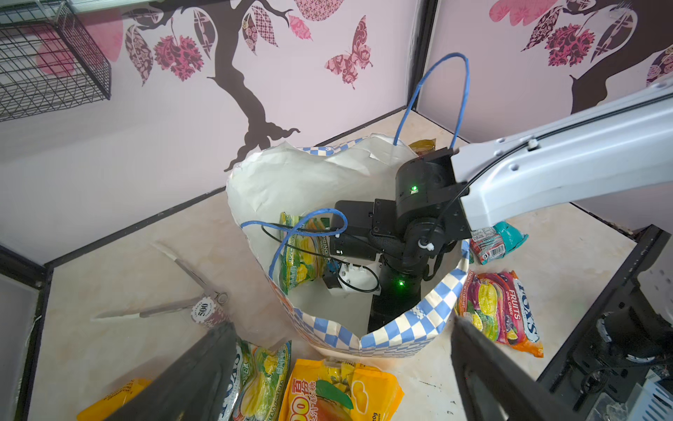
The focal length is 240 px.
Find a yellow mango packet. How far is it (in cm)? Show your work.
Pixel: (333, 391)
Edges: (285, 390), (401, 390)
Apparent size = 401 - 285 = 116 px
True size ~ 16.3 cm
Depth = focal length * true size / apparent size = 240 * 16.3 / 116 = 33.7 cm
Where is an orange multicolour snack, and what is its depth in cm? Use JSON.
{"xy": [491, 303], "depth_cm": 40.8}
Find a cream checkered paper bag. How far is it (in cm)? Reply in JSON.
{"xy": [293, 181], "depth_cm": 41.2}
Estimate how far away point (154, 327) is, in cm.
44.4
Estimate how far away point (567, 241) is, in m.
0.525
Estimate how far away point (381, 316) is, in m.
0.317
